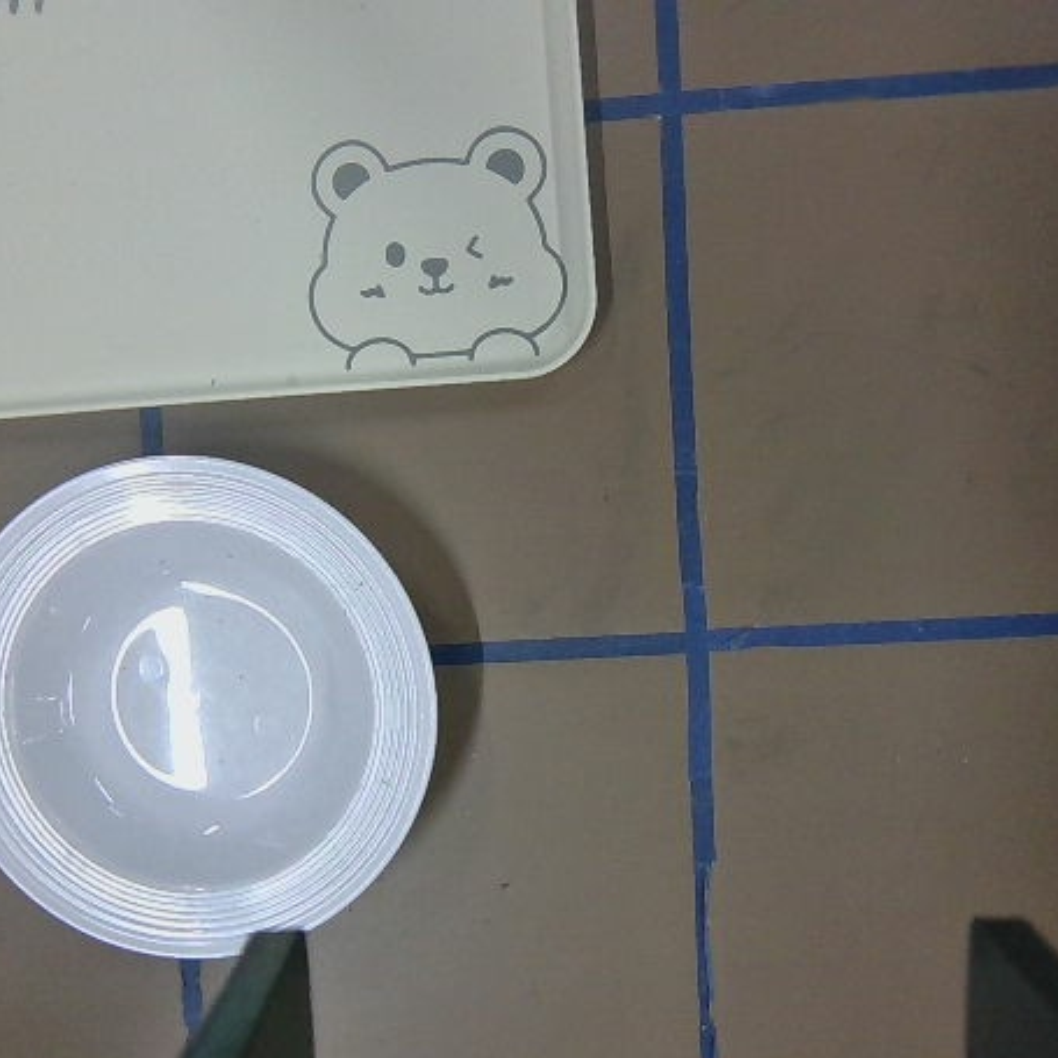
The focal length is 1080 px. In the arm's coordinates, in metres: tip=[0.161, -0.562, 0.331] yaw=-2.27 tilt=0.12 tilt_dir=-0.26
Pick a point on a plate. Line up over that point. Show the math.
Plate: pixel (187, 703)
Where the gripper would land: (620, 684)
Offset right in the picture ≈ -0.201 m
Offset up in the picture ≈ -0.005 m
Picture right, in the arm's axes = (cos(yaw), sin(yaw)) = (cos(-2.27), sin(-2.27)) = (-0.644, -0.765)
Picture up, in the arm's axes = (-sin(yaw), cos(yaw)) = (0.765, -0.644)
Move = offset right * picture right + offset up * picture up = -0.201 * (-0.644, -0.765) + (-0.005) * (0.765, -0.644) = (0.126, 0.157) m
Goal = tip + move = (0.161, -0.562) + (0.126, 0.157) = (0.287, -0.405) m
Distance to move = sqrt(0.126^2 + 0.157^2) = 0.201 m
Lined up already (within 0.02 m)? 0.201 >= 0.02, so no
